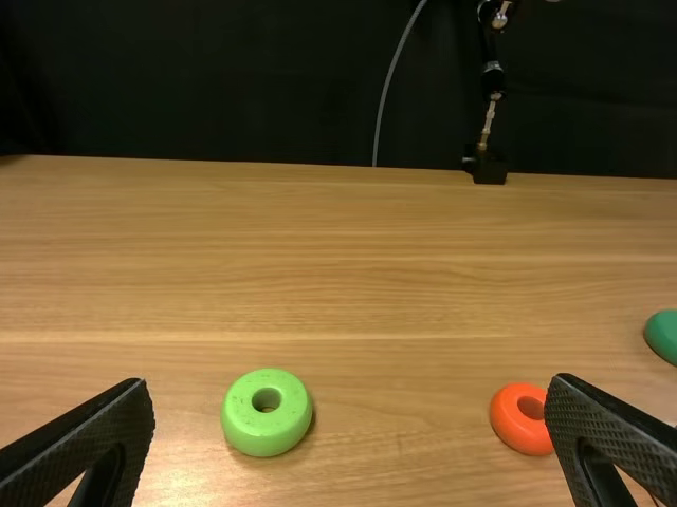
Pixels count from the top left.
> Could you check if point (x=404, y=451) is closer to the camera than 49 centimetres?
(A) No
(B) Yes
B
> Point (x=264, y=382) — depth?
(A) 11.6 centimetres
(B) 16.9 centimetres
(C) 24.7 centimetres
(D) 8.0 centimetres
C
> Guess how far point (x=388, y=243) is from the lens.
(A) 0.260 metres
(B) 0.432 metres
B
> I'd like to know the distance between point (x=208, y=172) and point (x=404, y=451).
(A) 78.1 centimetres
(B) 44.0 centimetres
B
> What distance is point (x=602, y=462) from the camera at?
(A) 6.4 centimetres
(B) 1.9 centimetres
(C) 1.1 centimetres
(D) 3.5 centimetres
A
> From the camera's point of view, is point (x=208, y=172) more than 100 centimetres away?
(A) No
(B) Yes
A
